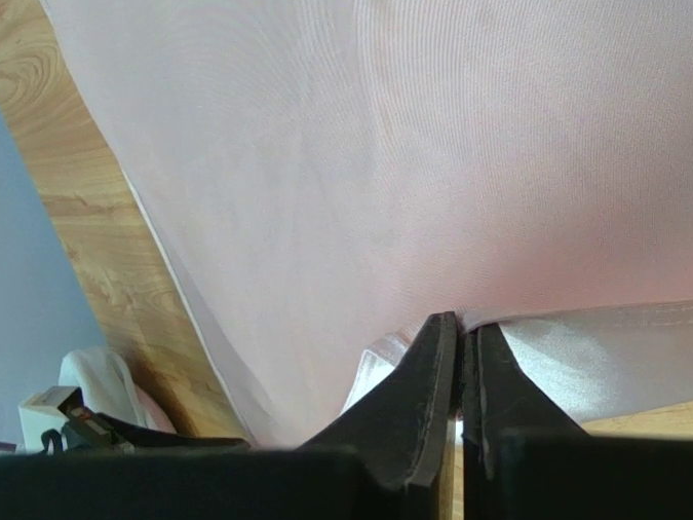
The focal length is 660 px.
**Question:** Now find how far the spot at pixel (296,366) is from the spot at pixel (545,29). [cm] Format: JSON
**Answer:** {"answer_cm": 29.8}

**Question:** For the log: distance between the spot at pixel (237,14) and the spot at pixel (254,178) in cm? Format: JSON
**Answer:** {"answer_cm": 9.2}

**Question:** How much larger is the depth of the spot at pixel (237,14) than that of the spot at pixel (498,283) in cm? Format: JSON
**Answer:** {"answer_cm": 6.2}

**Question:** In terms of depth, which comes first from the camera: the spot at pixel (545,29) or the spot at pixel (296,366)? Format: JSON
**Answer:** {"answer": "spot at pixel (545,29)"}

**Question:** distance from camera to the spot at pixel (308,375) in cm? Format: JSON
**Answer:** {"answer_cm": 44.6}

